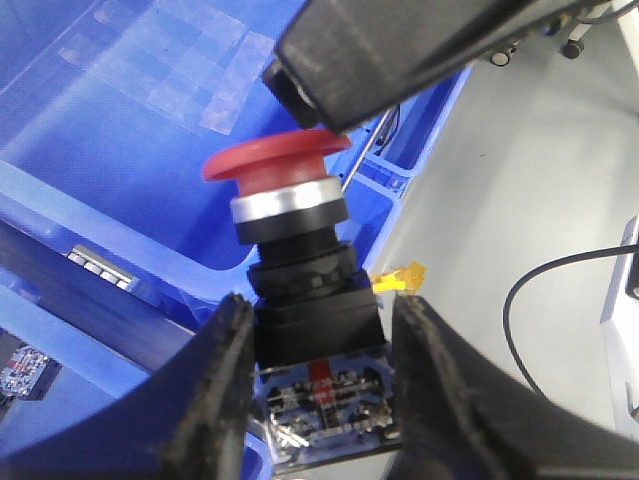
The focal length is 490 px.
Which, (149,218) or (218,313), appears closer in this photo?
(218,313)

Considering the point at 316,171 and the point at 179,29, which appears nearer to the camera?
the point at 316,171

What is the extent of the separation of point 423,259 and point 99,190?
40.98 inches

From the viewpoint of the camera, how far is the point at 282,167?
0.114 meters

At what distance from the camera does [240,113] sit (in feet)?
1.626

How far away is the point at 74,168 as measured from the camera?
1.491ft

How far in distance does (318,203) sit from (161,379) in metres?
0.054

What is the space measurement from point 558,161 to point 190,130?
52.37 inches

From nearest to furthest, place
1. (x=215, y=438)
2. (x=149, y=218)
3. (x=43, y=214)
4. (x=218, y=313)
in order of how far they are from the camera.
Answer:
(x=215, y=438)
(x=218, y=313)
(x=43, y=214)
(x=149, y=218)

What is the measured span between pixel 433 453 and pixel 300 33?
3.21 inches

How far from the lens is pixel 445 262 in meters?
1.359

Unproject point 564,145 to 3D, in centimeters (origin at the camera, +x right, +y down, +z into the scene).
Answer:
(75.2, -22.7, 152.7)

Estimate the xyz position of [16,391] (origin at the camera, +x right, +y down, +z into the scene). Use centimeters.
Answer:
(-20.3, 11.5, 33.2)

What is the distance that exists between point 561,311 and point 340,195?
137.7 centimetres

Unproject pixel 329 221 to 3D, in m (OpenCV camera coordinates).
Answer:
(0.002, 0.000, 0.118)

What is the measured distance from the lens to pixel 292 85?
5.15 inches

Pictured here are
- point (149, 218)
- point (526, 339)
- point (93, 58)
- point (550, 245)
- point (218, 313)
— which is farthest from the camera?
point (550, 245)

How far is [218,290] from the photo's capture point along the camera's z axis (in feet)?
0.844

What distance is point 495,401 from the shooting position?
0.228 ft

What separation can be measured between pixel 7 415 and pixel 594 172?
1.574 m

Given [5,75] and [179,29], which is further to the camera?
[179,29]

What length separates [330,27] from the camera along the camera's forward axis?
96 millimetres

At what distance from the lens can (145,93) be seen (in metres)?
0.496
